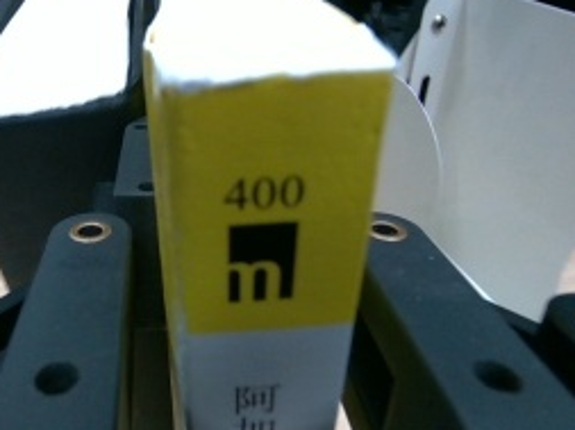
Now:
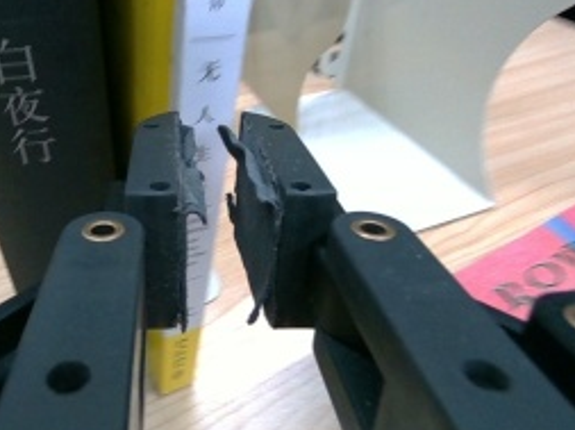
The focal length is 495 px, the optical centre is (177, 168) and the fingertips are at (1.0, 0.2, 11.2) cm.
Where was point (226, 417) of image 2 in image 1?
out of view
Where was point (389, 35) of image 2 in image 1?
[460, 175]
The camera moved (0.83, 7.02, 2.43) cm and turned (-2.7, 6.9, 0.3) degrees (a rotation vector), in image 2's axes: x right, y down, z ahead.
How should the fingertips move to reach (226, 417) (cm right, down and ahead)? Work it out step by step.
Same point in image 1: out of view, so can't triangulate
Estimated depth ≈ 17.8 cm
Right of the camera = (x − centre x) × depth / focal length = (226 − 177) × 17.8 / 495 = 1.8 cm
Down from the camera = (y − centre y) × depth / focal length = (417 − 168) × 17.8 / 495 = 9.0 cm
From the fingertips = (right, down, depth) − fingertips = (1.8, 9.0, 17.8) − (1.0, 0.2, 11.2) = (0.8, 8.8, 6.6) cm
Between the fingers? no
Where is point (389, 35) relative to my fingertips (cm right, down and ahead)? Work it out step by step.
Same point in image 1: (460, 175)
Lens distortion: small
With the camera's turn undone = (460, 175) rotated by (2.7, -6.9, -0.3) degrees = (386, 151)
Shift in y = 151 − 35 = 116 px
Pixels from centre = 151 − 168 = -17 px
Depth = (focal length × move down − pixels from centre × move ahead) / shift = (495 × 7.02 − (-17) × 2.43) / 116 = (3474.9 − (-41.31)) / 116 = 3516.21 / 116 = 30.3 cm
Right of the camera = (x − centre x) × depth / focal length = (389 − 177) × 30.3 / 495 = 13.0 cm
Down from the camera = (y − centre y) × depth / focal length = (35 − 168) × 30.3 / 495 = -8.1 cm
From the fingertips = (right, down, depth) − fingertips = (13.0, -8.1, 30.3) − (1.0, 0.2, 11.2) = (12.0, -8.3, 19.1) cm
Between the fingers? no
